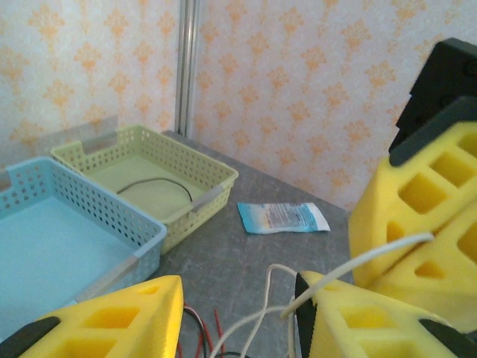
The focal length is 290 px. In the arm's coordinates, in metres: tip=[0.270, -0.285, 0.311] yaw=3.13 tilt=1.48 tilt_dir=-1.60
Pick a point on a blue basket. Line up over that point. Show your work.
Blue basket: at (77, 245)
Where the gripper would land: below the picture
Offset right in the picture ≈ -0.210 m
Offset up in the picture ≈ 0.273 m
Picture right, in the arm's axes = (cos(yaw), sin(yaw)) = (cos(3.13), sin(3.13)) = (-1.000, 0.012)
Picture up, in the arm's axes = (-sin(yaw), cos(yaw)) = (-0.012, -1.000)
Move = offset right * picture right + offset up * picture up = -0.210 * (-1.000, 0.012) + 0.273 * (-0.012, -1.000) = (0.207, -0.276) m
Target = tip + move = (0.270, -0.285) + (0.207, -0.276) = (0.477, -0.561) m
Distance to move = sqrt(0.207^2 + (-0.276)^2) = 0.345 m
Lined up before the move (within 0.02 m)? 0.345 >= 0.02, so no
